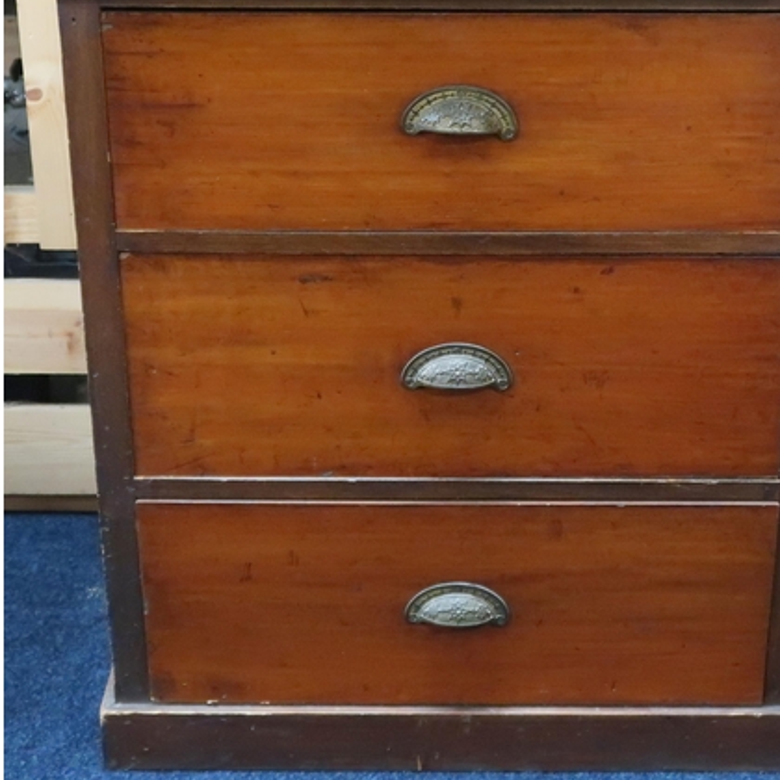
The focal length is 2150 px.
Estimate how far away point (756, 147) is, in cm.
183.6
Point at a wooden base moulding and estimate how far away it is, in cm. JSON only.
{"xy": [454, 738], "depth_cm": 206.2}
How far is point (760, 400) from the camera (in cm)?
192.5
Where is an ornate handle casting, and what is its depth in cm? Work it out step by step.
Location: (461, 112)
Opposite edges: (403, 112), (515, 116)
Apparent span = sqrt((515 - 403)^2 + (116 - 112)^2) = 112 px
Physical span: about 9.4 cm
Distance from the camera = focal length * physical span / apparent span = 2150 * 9.4 / 112 = 180.4 cm
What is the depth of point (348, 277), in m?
1.880
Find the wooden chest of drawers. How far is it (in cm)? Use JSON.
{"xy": [457, 309], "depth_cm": 189.2}
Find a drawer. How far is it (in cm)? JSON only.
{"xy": [372, 173], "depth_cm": 184.0}
